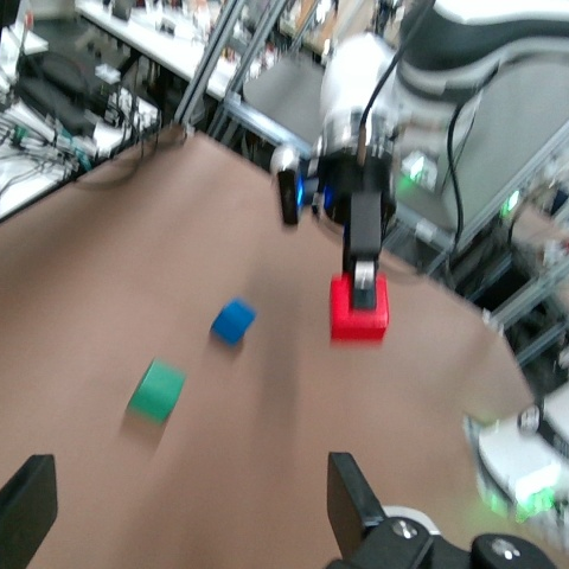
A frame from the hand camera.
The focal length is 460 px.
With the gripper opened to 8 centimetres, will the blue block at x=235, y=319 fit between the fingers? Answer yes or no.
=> Yes
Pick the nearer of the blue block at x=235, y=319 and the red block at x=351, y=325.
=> The red block
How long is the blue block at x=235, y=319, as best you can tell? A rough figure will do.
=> 7 centimetres
